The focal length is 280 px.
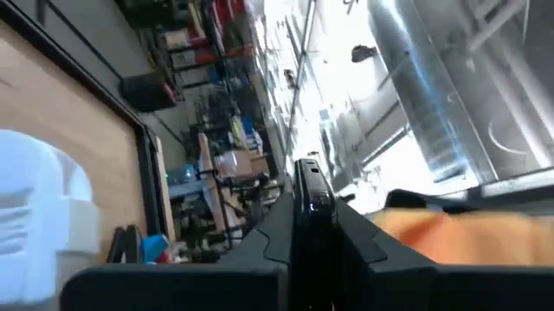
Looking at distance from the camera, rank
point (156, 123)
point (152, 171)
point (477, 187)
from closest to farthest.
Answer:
point (152, 171) → point (477, 187) → point (156, 123)

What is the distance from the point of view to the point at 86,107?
1.646ft

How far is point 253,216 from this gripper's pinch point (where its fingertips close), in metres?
2.697

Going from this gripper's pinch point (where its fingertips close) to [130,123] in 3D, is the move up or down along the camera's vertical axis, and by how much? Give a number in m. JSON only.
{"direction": "up", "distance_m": 0.100}

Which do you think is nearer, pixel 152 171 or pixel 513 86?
pixel 152 171

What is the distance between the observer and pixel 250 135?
4878 mm

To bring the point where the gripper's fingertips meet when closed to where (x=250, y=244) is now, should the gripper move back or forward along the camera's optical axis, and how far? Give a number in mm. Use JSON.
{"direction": "back", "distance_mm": 44}

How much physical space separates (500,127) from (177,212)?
277.9 cm

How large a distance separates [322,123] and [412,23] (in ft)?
8.232

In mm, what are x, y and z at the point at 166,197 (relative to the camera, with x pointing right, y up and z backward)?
(-311, -110, -775)

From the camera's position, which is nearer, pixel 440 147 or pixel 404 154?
pixel 440 147

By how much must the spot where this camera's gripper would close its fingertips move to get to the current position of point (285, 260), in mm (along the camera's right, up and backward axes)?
(-9, -3, 50)

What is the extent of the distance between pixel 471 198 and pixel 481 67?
3.888 ft

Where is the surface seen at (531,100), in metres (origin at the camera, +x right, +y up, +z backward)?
(1.565, 0.355, -1.722)

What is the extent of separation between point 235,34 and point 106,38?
2372mm

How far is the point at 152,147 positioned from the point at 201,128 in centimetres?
429.4

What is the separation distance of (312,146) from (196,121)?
2124 mm

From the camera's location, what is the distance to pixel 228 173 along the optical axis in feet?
8.048

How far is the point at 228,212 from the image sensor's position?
87.79 inches

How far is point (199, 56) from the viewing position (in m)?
4.705

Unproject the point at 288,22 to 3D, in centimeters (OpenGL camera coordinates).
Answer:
(17.2, 240.9, -495.1)

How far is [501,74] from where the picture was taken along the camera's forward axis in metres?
1.979

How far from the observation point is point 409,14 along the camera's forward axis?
2750mm

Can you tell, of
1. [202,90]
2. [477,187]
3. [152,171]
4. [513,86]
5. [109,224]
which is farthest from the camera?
[202,90]

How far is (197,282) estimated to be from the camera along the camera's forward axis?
35 mm

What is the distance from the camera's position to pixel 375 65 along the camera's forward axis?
3694mm

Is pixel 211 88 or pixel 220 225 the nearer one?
pixel 220 225
